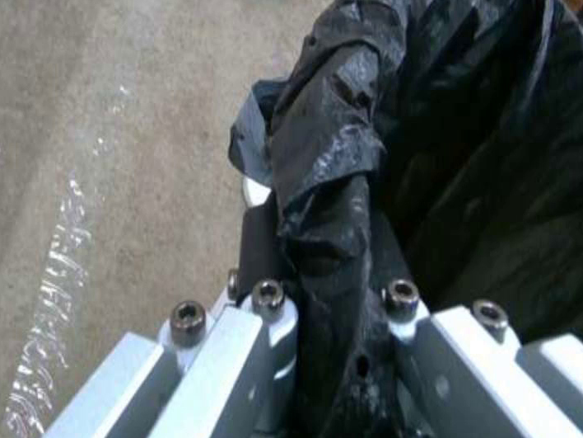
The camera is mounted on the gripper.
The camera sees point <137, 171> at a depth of 53.5 cm.
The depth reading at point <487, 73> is 17.3 cm.
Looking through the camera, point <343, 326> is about 9.8 cm away.
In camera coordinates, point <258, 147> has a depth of 14.0 cm.
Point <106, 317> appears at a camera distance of 44.2 cm.
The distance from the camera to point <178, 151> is 57.4 cm.
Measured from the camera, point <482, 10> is 15.4 cm away.
